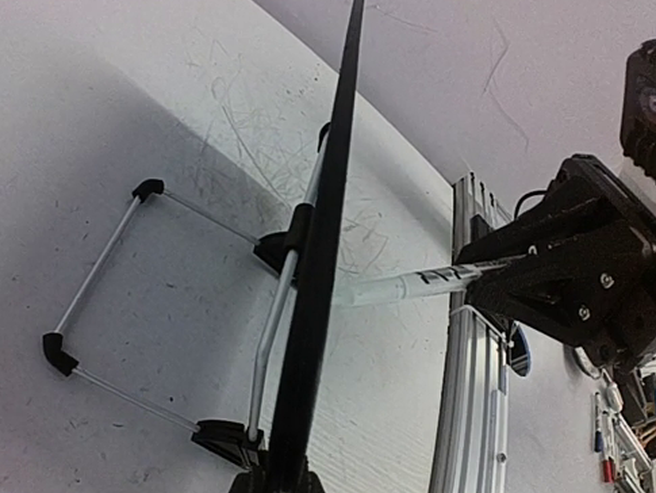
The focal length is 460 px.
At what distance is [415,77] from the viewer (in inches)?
26.18

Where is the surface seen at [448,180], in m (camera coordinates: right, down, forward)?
(0.205, -0.110, 0.760)

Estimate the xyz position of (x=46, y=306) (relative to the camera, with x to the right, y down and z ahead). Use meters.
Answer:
(-0.160, 0.034, 0.227)

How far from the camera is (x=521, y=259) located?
18.6 cm

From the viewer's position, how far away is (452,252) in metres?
0.61

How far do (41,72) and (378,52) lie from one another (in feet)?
1.62

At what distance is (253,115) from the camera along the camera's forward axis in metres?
0.46

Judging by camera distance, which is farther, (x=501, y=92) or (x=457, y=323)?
(x=501, y=92)

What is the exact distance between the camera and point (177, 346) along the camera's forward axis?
277 millimetres

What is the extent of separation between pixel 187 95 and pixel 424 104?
1.342 ft

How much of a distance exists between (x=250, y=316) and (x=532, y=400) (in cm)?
43.1

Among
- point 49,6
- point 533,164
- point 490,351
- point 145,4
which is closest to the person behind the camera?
point 49,6

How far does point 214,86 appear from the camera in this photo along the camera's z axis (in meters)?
0.44

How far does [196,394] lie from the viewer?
0.27 metres

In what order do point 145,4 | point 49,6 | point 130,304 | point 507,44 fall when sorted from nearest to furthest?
point 130,304, point 49,6, point 145,4, point 507,44

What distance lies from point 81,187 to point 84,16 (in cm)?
20.8

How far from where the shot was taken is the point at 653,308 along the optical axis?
172 millimetres

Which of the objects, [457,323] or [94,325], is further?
[457,323]

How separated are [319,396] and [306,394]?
273 mm

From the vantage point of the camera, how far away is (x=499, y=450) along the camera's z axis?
17.10 inches

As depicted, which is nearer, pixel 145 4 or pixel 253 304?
pixel 253 304

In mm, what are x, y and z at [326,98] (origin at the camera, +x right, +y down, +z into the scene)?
(0, -196, 589)

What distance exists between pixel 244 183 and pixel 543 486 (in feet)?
1.64
